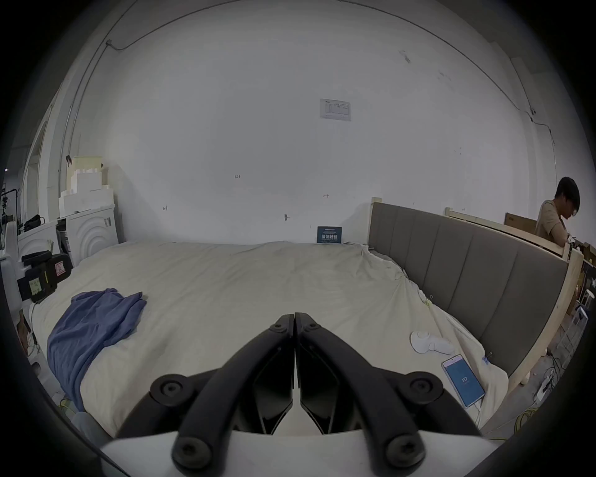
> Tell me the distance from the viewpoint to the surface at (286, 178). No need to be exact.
1.12 metres
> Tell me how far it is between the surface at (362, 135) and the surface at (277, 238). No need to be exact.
0.94 metres
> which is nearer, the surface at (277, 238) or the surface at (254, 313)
The surface at (254, 313)
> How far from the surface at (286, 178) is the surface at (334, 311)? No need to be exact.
0.89 metres
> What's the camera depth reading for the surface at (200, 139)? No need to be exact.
1.00 metres
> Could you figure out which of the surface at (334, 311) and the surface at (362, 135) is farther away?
The surface at (362, 135)
